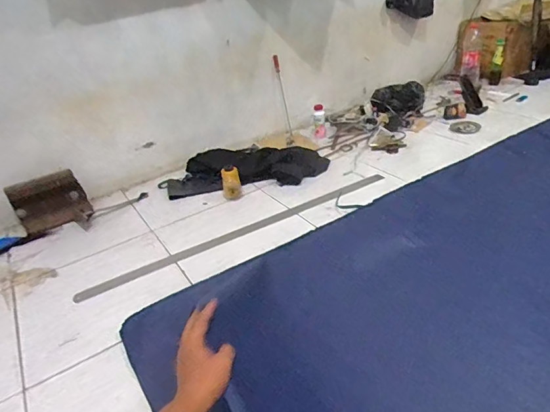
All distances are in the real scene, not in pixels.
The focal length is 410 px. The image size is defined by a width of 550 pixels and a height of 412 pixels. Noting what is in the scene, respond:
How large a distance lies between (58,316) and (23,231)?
53.9 cm

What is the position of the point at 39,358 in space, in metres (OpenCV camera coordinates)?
(-0.503, 0.325, 0.871)

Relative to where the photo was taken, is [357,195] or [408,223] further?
[357,195]

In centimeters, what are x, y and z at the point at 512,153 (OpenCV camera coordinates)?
(81.7, -18.0, 140.7)

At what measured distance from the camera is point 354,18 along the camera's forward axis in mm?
1885

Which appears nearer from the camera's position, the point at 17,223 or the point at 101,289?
the point at 101,289

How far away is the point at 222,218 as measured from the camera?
4.379 ft

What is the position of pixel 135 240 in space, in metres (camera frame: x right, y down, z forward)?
(-0.417, 0.103, 1.223)

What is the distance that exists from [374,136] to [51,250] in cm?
124.7

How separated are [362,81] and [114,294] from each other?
156.2cm

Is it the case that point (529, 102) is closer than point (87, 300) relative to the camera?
No

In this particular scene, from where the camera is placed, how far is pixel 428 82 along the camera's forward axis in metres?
2.257

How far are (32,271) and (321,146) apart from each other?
3.673ft

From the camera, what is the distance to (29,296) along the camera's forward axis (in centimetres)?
102.7

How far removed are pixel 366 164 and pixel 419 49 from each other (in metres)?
1.013

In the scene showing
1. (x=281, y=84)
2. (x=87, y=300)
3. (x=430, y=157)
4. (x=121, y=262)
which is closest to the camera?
(x=87, y=300)

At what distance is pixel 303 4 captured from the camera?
1.728 m

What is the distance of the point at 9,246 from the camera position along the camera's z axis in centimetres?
123.4

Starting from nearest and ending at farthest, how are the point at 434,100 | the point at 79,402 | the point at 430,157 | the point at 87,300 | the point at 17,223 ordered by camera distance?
the point at 79,402 < the point at 87,300 < the point at 17,223 < the point at 430,157 < the point at 434,100

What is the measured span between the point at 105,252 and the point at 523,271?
1.093 meters

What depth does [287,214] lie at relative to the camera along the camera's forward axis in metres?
1.279

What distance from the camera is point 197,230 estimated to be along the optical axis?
1276 millimetres

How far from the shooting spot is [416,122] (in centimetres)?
180.8
